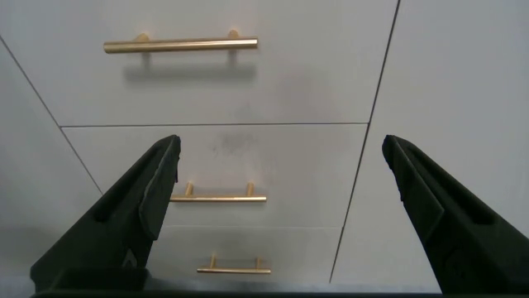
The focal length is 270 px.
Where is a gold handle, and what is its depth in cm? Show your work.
Location: (142, 45)
Edges: (103, 44), (257, 39)
Apparent size = sqrt((257 - 103)^2 + (44 - 39)^2) = 154 px
True size: about 13.8 cm
Distance from the camera = focal length * true size / apparent size = 270 * 13.8 / 154 = 24.2 cm
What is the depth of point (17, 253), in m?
0.626
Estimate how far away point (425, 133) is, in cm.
35.0
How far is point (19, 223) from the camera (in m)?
0.523
